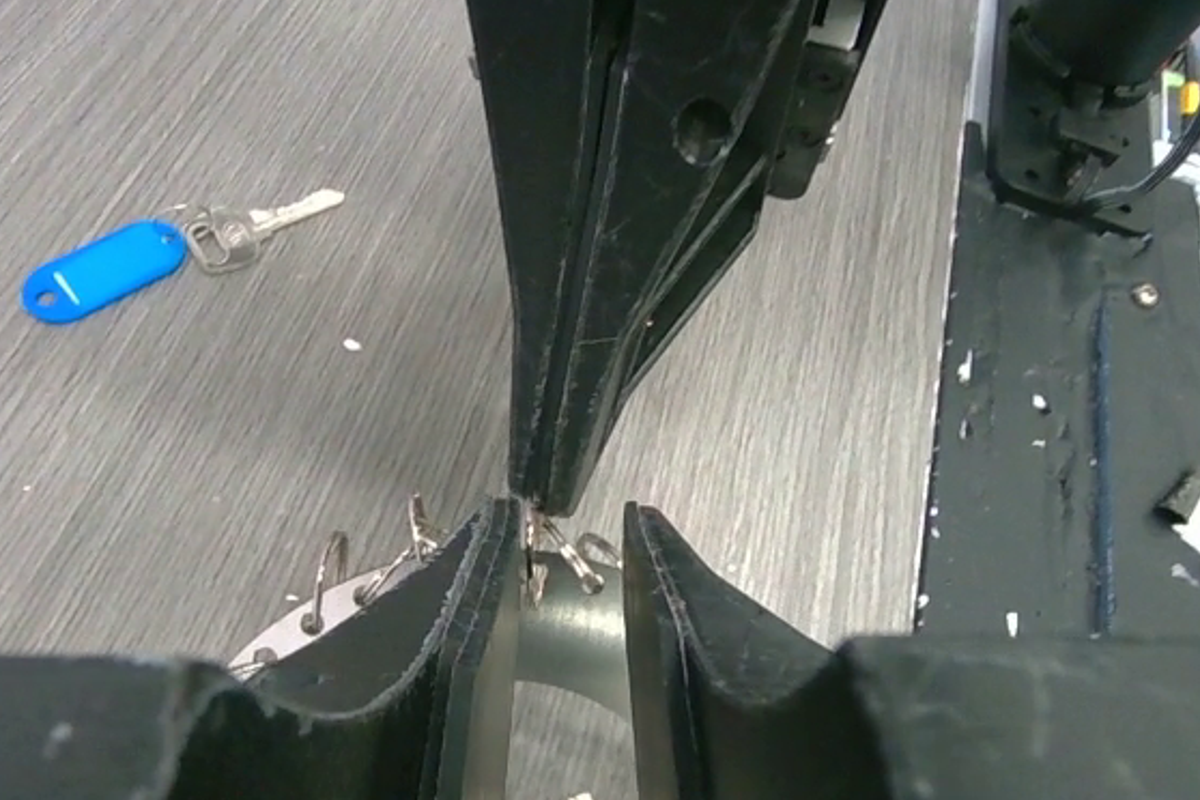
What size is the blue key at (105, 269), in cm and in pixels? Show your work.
True size ≈ 4.9 cm
Opposite edges: (26, 309), (180, 232)
Apparent size = √((180 - 26)² + (309 - 232)²) = 172 px
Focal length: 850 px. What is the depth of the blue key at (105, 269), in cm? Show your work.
Depth = focal length · true size / apparent size = 850 · 4.9 / 172 = 24.2 cm
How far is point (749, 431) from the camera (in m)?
0.27
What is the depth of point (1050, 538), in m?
0.27
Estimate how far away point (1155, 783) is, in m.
0.03
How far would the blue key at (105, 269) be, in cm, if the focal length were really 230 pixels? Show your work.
Depth = focal length · true size / apparent size = 230 · 4.9 / 172 = 6.6 cm
